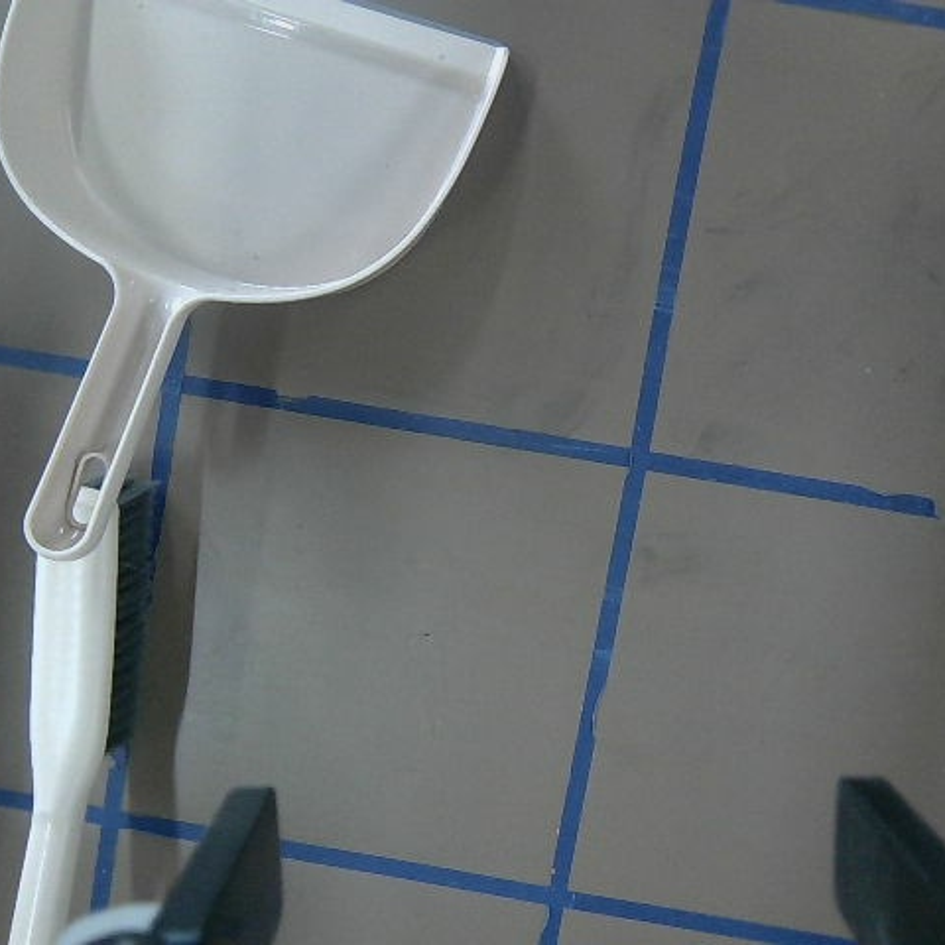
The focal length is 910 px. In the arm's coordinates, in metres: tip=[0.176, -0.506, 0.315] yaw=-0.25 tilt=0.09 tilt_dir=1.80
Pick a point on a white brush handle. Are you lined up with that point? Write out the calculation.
White brush handle: at (75, 591)
Going straight down, the gripper lands at: (535, 573)
Offset right in the image ≈ -0.215 m
Offset up in the image ≈ 0.002 m
Image right, in the arm's axes = (cos(yaw), sin(yaw)) = (cos(-0.25), sin(-0.25)) = (0.969, -0.247)
Image up, in the arm's axes = (-sin(yaw), cos(yaw)) = (0.247, 0.969)
Move = offset right * image right + offset up * image up = -0.215 * (0.969, -0.247) + 0.002 * (0.247, 0.969) = (-0.208, 0.055) m
New position = tip + move = (0.176, -0.506) + (-0.208, 0.055) = (-0.032, -0.451) m
Length of the move = sqrt((-0.208)^2 + 0.055^2) = 0.215 m
Lined up (within 0.02 m)? 0.215 >= 0.02, so no
